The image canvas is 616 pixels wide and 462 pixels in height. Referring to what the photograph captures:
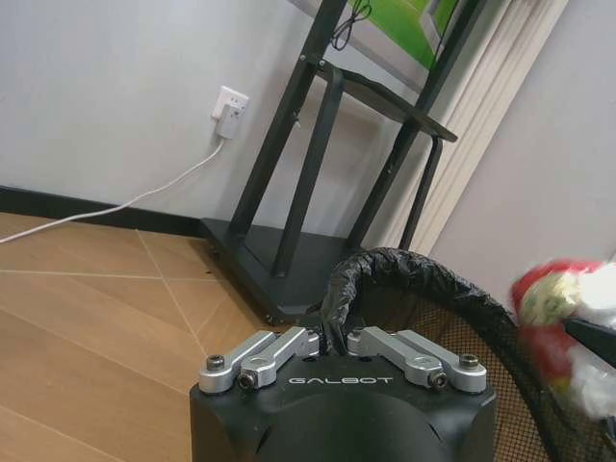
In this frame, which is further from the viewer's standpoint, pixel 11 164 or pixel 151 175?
pixel 151 175

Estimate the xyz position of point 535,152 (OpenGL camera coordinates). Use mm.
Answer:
(877, 329, -1463)

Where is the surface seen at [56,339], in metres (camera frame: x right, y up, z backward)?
(-0.392, -0.158, -0.582)

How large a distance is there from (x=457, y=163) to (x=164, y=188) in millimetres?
1099

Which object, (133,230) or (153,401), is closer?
(153,401)

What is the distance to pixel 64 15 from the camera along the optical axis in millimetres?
719

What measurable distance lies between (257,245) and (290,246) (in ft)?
0.56

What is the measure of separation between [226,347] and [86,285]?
0.30 metres

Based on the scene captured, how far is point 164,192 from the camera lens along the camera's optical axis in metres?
1.01

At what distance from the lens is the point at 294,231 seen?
90.5 centimetres

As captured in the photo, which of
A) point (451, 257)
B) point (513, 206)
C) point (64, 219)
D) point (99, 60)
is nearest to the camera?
point (99, 60)

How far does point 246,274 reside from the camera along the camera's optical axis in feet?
2.89

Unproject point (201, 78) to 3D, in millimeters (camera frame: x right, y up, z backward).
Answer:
(-264, 387, -921)

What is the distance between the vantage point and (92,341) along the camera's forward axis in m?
0.61

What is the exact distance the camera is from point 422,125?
110.2 cm

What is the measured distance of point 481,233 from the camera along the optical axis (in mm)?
1582

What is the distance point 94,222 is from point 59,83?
32.4cm

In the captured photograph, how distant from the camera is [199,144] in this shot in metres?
1.00

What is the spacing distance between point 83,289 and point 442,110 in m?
1.22

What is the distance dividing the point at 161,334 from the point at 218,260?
1.273 feet

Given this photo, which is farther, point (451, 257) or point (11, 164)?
point (451, 257)

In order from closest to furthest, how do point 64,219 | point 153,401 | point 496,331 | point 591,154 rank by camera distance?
1. point 496,331
2. point 153,401
3. point 64,219
4. point 591,154

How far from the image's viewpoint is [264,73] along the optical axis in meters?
1.01
